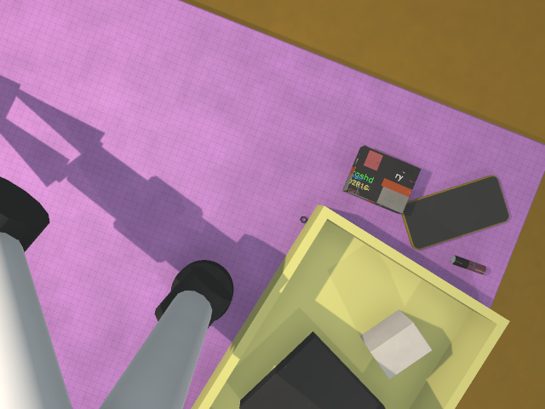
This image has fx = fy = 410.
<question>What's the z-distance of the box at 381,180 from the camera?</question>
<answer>0.607 m or so.</answer>
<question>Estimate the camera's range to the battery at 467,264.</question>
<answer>Roughly 0.627 m from the viewpoint.</answer>
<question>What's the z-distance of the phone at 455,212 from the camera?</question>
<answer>Looks like 0.631 m.</answer>
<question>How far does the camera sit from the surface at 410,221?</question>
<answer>Approximately 0.630 m.</answer>
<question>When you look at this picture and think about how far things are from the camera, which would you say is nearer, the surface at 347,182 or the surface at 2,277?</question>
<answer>The surface at 2,277 is the nearer one.</answer>
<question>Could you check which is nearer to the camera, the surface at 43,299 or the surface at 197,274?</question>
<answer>The surface at 197,274 is the nearer one.</answer>
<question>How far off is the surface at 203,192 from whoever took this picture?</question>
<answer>About 0.634 m.</answer>
